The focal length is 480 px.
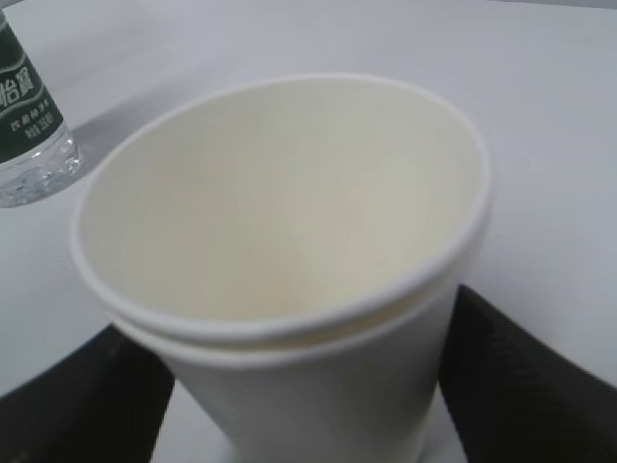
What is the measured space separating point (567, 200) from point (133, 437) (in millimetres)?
170

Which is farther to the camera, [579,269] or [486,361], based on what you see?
[579,269]

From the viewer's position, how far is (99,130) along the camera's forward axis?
0.308m

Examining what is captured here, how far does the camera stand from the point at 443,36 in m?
0.334

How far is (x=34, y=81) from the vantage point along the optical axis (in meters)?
0.236

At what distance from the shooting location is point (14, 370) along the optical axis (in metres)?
0.173

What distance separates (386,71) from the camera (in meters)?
0.307

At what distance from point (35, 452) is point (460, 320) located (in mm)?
80

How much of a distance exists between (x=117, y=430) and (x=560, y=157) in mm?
198

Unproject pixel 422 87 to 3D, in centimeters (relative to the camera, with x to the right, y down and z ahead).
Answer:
(6.7, -8.5, 28.2)

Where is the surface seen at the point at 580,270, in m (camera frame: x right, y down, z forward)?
(0.090, 0.013, 0.161)

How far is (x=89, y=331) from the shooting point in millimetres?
181

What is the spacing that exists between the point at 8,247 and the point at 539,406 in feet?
0.773

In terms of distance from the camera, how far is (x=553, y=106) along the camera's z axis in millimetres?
240

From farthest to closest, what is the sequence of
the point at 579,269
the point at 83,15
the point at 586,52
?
1. the point at 83,15
2. the point at 586,52
3. the point at 579,269

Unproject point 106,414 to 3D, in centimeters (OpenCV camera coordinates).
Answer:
(-3.3, 2.9, 8.0)

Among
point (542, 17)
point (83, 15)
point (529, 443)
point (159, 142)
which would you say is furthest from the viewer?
point (83, 15)

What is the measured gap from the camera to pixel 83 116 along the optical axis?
1.078 feet

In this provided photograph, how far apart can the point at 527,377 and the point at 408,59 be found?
0.272 metres

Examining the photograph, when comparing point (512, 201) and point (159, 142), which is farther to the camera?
point (512, 201)

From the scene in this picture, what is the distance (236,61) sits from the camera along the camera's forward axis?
1.180 ft

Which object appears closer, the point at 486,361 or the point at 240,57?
the point at 486,361

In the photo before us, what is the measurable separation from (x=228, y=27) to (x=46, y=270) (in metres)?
0.293
